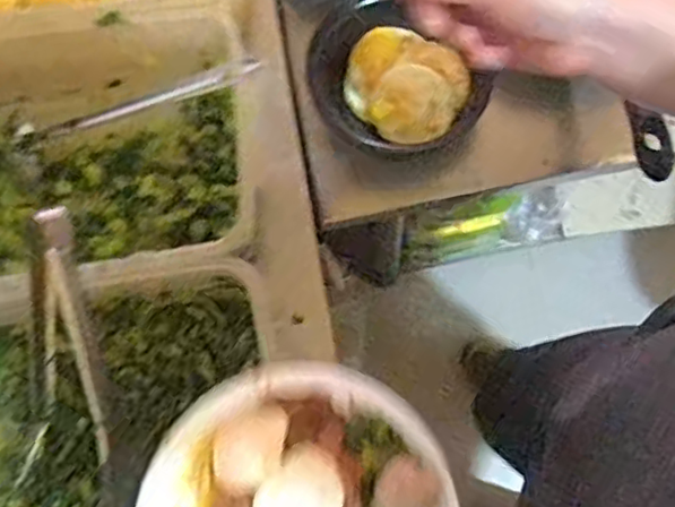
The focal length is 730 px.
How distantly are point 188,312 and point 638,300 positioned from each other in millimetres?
1179

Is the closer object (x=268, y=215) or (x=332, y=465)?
(x=332, y=465)

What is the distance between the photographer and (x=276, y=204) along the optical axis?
0.654 metres

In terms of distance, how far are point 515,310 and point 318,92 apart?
39.47 inches

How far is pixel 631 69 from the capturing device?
39.7 centimetres

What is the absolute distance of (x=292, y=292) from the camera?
2.122ft

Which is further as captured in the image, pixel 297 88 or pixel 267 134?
pixel 297 88

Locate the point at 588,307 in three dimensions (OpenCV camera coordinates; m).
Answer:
(0.546, 0.116, 1.542)

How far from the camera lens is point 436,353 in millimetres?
1399

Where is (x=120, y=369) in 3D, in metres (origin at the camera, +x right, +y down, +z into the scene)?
(-0.170, 0.091, 0.597)

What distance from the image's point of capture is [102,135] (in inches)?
27.77

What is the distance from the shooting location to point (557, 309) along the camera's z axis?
156.1 cm

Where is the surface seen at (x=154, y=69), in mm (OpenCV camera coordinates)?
(-162, -165, 671)

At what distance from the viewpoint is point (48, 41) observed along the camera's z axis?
637 mm

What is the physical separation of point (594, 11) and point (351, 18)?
1.290ft

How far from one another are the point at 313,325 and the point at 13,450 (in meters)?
0.266

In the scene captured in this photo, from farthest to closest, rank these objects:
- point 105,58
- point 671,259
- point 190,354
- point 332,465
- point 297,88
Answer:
1. point 671,259
2. point 297,88
3. point 105,58
4. point 190,354
5. point 332,465

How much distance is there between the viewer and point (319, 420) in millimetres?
390

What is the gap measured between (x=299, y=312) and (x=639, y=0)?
381 mm

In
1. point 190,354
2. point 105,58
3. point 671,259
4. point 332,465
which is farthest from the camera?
point 671,259

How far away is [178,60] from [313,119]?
0.462 ft

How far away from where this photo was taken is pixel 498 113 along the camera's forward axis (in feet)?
2.810

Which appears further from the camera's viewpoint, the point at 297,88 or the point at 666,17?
the point at 297,88
